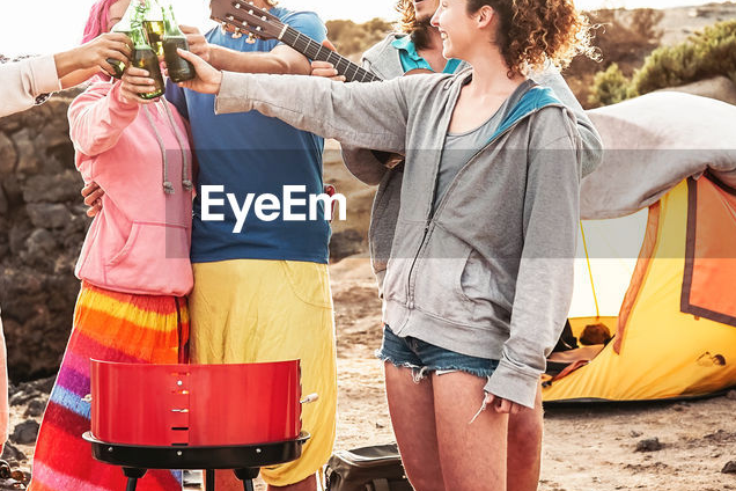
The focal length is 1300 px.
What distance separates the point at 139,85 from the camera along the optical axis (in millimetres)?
3203

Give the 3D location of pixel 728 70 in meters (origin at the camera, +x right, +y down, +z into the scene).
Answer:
(4.31, -2.10, 15.42)

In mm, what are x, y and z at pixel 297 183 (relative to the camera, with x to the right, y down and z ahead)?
(-196, -174, 3634)

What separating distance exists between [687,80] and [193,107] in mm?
12626

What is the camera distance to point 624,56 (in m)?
20.9

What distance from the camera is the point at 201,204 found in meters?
3.63

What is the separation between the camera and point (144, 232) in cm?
360

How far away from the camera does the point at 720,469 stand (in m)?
6.82

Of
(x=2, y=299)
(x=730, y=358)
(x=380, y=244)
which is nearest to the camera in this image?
(x=380, y=244)

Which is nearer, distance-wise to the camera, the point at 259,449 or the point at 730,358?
the point at 259,449

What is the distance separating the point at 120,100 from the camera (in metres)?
3.45

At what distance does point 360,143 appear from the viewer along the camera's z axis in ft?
10.6

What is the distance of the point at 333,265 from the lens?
46.9ft

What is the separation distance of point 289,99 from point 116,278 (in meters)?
0.81

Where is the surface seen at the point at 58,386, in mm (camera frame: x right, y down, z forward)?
(-893, 405, 3783)

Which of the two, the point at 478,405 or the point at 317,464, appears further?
the point at 317,464

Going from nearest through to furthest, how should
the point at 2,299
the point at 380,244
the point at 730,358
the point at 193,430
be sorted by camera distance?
the point at 193,430
the point at 380,244
the point at 730,358
the point at 2,299

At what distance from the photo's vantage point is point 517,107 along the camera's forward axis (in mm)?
3052

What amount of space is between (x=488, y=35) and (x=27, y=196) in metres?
8.44

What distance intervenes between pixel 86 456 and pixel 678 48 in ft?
43.6

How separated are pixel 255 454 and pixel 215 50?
1.13m

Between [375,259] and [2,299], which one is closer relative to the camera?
[375,259]

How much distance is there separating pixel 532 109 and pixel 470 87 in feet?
0.74
